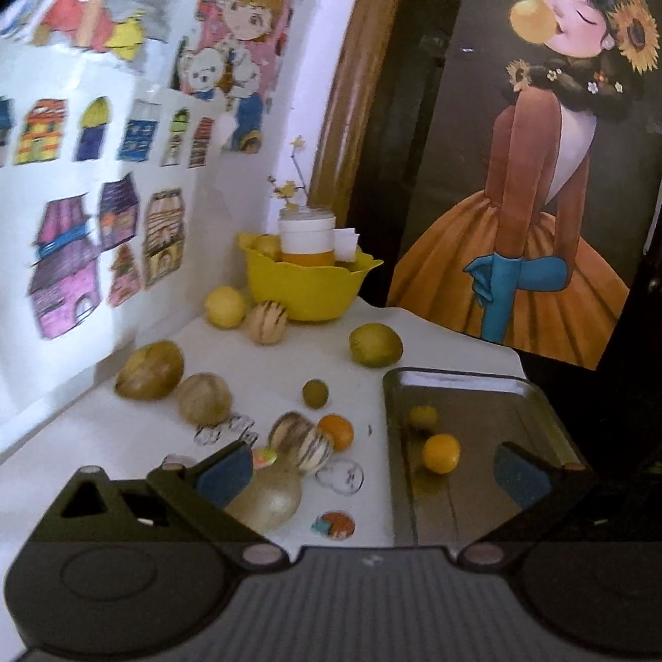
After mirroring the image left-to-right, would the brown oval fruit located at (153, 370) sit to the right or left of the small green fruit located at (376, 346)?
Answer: Right.
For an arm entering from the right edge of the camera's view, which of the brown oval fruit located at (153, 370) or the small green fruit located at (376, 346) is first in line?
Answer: The small green fruit.
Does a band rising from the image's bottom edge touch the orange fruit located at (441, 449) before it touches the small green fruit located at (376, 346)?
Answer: Yes.
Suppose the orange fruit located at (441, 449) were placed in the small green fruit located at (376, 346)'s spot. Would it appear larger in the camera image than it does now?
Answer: No.
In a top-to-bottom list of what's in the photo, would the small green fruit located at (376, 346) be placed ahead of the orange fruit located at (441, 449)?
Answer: Yes.
